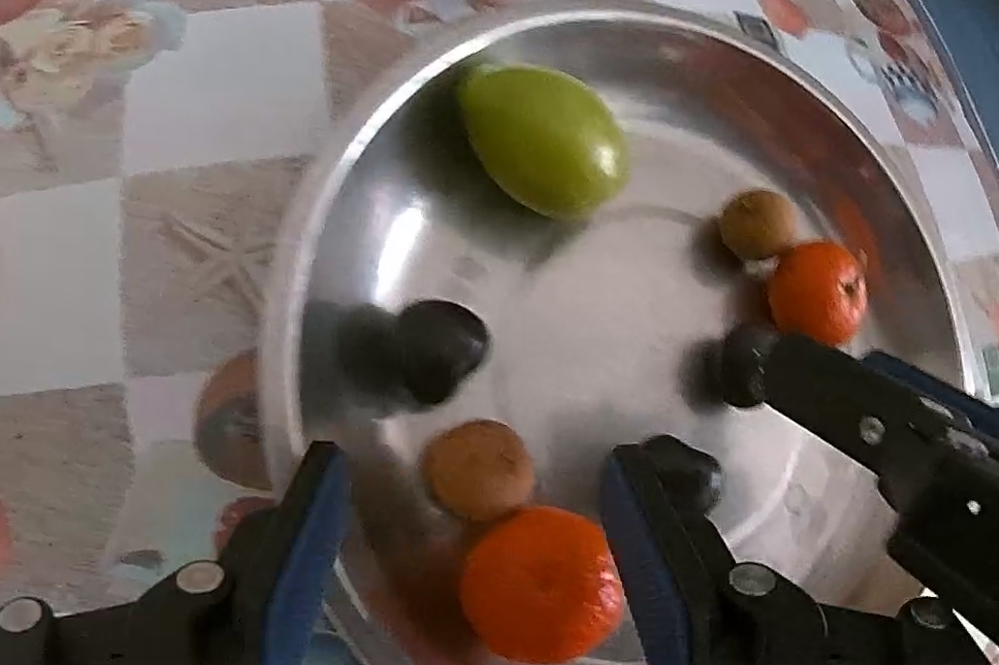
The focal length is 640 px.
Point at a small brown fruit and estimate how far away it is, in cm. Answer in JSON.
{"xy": [758, 223], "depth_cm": 18.9}
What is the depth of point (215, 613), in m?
0.070
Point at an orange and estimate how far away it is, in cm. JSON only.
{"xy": [540, 591], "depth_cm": 13.1}
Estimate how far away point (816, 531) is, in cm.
18.5
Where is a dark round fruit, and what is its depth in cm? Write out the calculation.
Pixel: (443, 339)
Edges: (400, 380), (468, 309)
Size in pixels = √((468 − 400)² + (380 − 309)²) = 98 px
True size ≈ 2.5 cm
Distance from the camera = focal length × true size ÷ size in pixels = 640 × 2.5 ÷ 98 = 16.3 cm
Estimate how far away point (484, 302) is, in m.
0.182
